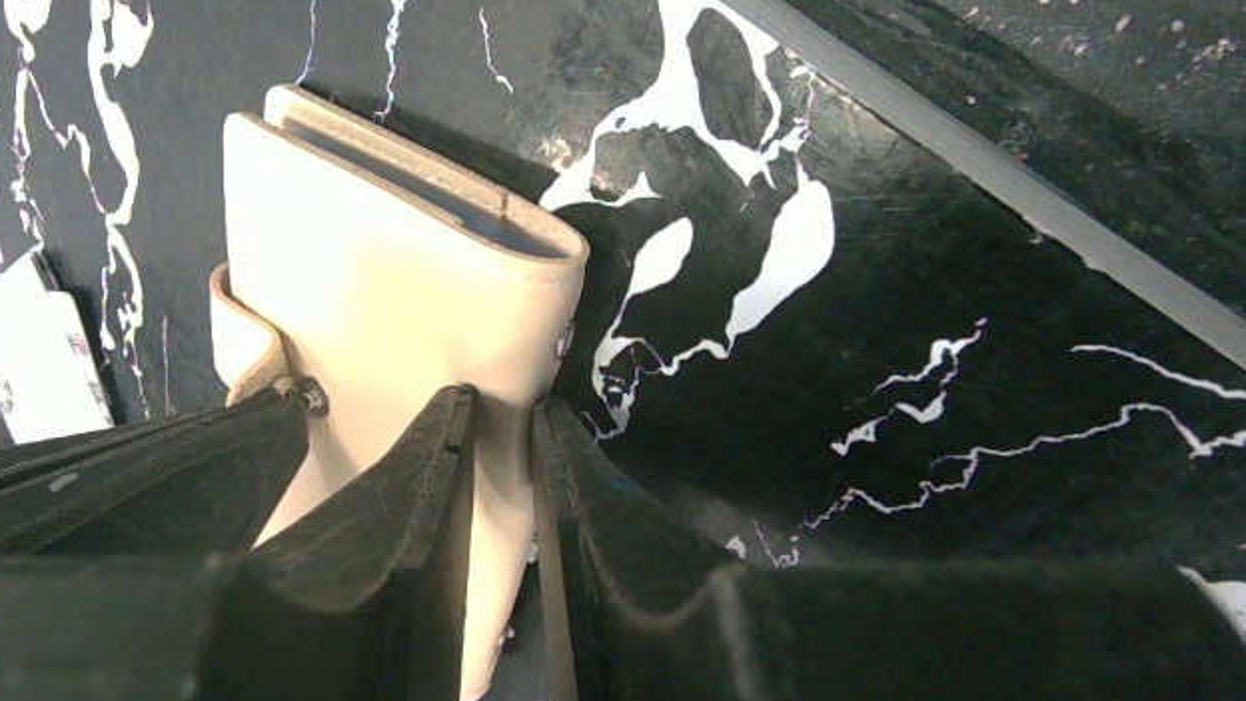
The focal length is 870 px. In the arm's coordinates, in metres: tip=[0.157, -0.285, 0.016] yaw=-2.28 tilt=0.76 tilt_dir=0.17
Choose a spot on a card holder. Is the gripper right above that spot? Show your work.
Card holder: pixel (384, 280)
Where the gripper would land: (501, 410)
Offset right in the image ≈ -0.020 m
Offset up in the image ≈ 0.021 m
Image right, in the arm's axes = (cos(yaw), sin(yaw)) = (cos(-2.28), sin(-2.28)) = (-0.651, -0.759)
Image up, in the arm's axes = (-sin(yaw), cos(yaw)) = (0.759, -0.651)
Move = offset right × image right + offset up × image up = -0.020 × (-0.651, -0.759) + 0.021 × (0.759, -0.651) = (0.029, 0.002) m
New position = tip + move = (0.157, -0.285) + (0.029, 0.002) = (0.186, -0.283) m
Distance to move = √(0.029² + 0.002²) = 0.029 m
Lined up (within 0.02 m)? 0.029 ≥ 0.02, so no
